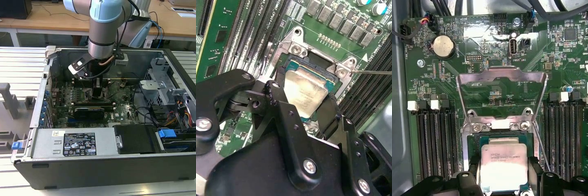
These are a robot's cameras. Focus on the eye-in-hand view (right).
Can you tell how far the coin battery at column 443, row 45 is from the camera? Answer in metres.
Its depth is about 0.153 metres.

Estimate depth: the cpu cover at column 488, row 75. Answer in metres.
It's roughly 0.159 metres from the lens.

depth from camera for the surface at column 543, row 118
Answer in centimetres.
About 15.8 centimetres.

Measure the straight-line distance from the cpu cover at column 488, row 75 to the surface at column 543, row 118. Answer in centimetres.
Around 6.9 centimetres.

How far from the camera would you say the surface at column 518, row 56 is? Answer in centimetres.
The camera is 15.7 centimetres from the surface at column 518, row 56.

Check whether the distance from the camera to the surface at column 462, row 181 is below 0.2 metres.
yes

